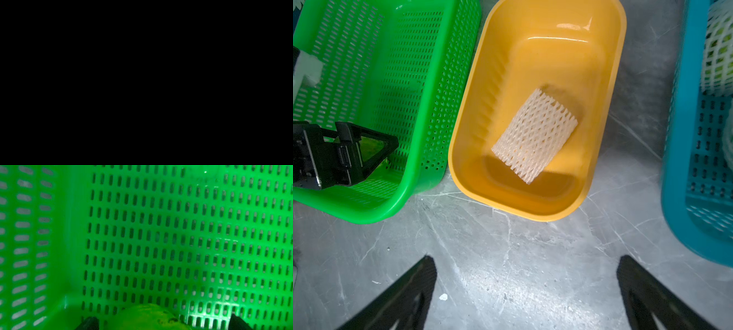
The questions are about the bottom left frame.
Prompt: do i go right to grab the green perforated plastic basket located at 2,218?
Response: no

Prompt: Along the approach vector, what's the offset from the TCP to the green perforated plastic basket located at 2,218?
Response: 0.016m from the fingertips.

